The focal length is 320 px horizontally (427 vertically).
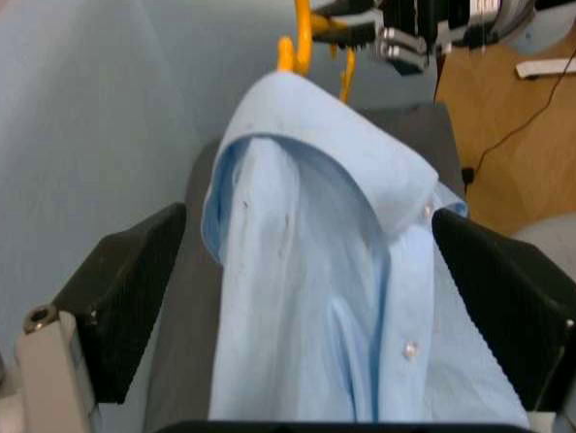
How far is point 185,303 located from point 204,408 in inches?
6.31

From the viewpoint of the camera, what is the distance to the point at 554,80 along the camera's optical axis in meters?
1.33

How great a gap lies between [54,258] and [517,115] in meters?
1.55

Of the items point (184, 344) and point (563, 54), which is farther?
point (563, 54)

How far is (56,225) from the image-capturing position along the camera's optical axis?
0.41 meters

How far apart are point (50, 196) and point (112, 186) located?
0.12m

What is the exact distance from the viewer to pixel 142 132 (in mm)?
608

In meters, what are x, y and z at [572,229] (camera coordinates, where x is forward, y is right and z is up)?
(0.773, 0.686, -0.024)

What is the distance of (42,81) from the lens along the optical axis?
0.41 meters

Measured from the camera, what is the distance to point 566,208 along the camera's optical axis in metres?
1.08

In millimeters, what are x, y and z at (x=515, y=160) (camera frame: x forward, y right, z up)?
(1193, 849, 156)

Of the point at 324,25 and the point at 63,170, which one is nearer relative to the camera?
the point at 324,25

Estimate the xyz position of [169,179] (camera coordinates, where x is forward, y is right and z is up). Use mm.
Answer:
(694, -262, 62)

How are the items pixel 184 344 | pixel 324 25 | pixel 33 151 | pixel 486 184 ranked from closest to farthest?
pixel 324 25, pixel 33 151, pixel 184 344, pixel 486 184

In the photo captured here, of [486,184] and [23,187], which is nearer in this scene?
[23,187]

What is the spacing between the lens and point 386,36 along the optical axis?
0.994 ft

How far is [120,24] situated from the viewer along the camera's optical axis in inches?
22.04

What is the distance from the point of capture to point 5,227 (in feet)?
1.14

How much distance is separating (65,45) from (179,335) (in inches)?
15.49

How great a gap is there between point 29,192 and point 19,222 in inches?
1.21

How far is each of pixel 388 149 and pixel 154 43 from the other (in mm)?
610

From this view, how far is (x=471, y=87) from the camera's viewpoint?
1.38m

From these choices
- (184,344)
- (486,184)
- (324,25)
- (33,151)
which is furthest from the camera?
(486,184)
